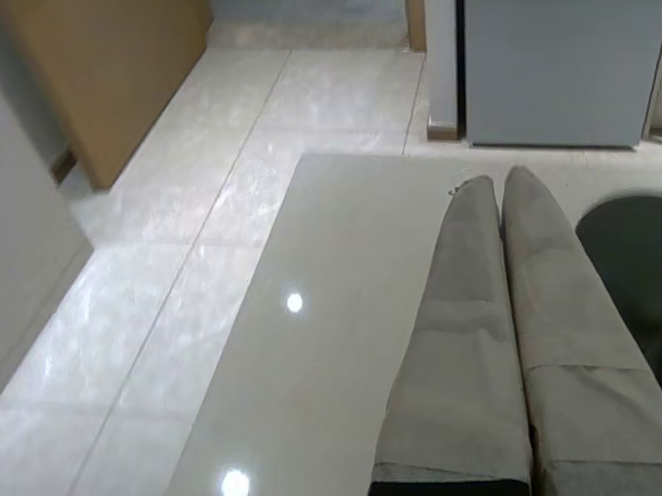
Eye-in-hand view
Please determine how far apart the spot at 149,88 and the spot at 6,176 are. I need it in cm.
That's roughly 83.2cm.

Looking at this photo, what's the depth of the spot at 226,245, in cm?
Roughly 199.2cm from the viewpoint.

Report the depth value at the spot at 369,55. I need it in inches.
It's about 102.7in away.

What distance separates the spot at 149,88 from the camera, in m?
2.402m from the camera.

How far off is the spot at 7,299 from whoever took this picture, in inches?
67.3in or so.

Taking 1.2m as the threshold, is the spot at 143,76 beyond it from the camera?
yes

